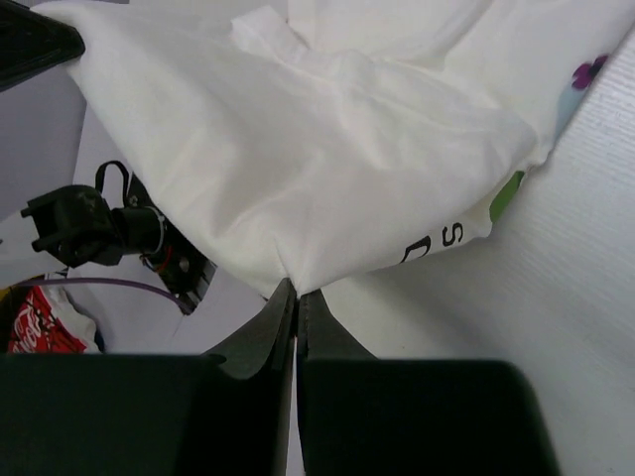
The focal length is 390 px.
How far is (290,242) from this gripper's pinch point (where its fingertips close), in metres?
0.018

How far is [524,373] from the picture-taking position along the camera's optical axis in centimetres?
27.0

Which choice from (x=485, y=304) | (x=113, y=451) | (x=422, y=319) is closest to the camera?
(x=113, y=451)

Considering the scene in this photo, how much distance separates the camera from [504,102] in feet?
0.863

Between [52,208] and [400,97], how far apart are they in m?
0.387

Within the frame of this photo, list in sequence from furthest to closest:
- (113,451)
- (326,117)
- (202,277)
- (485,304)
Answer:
1. (202,277)
2. (485,304)
3. (326,117)
4. (113,451)

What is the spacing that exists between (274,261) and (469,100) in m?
0.199

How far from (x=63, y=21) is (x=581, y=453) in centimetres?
42.0

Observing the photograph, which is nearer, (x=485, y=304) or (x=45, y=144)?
(x=485, y=304)

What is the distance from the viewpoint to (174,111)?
0.656 feet

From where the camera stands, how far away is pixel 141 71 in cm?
21.0

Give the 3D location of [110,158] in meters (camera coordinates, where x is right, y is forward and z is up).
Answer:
(-0.339, 0.630, 0.140)

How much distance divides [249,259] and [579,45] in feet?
0.795

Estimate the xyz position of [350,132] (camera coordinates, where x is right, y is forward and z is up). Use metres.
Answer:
(0.020, 0.240, 0.069)

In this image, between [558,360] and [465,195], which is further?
[558,360]

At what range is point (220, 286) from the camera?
47.5 cm

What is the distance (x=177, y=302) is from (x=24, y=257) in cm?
17.9

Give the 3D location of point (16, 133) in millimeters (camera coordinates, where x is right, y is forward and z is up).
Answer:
(-487, 620, 179)

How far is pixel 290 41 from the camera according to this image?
0.304m

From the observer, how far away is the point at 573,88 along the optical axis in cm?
24.0

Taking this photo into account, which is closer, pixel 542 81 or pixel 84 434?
pixel 84 434

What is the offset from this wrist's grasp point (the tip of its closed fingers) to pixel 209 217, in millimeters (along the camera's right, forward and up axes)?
(-40, 19, 28)

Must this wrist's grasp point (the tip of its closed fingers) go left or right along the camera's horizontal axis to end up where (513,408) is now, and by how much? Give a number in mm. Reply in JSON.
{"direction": "right", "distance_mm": 22}

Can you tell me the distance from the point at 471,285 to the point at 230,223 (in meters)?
0.199

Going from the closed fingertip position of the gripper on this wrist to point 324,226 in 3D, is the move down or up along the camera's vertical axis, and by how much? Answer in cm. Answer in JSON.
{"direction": "up", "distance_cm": 2.4}

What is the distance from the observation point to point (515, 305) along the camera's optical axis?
0.271 metres

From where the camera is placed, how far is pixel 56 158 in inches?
26.91
